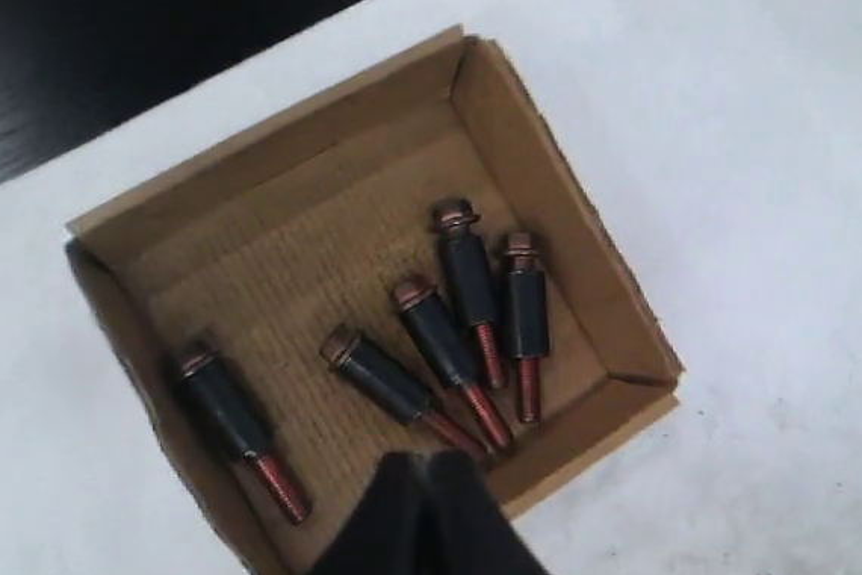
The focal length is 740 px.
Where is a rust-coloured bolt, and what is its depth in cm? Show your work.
Location: (427, 318)
Edge pixels: (404, 279), (499, 450)
Size in the image = sqrt((499 - 404)^2 + (450 - 279)^2) = 196 px
Real size: about 7.8 cm
Depth = focal length * real size / size in the image = 740 * 7.8 / 196 = 29.4 cm
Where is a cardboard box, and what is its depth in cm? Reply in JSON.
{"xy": [275, 238], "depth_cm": 29.2}
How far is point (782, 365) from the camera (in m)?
0.331
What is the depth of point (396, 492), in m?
0.099
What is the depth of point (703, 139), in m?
0.333
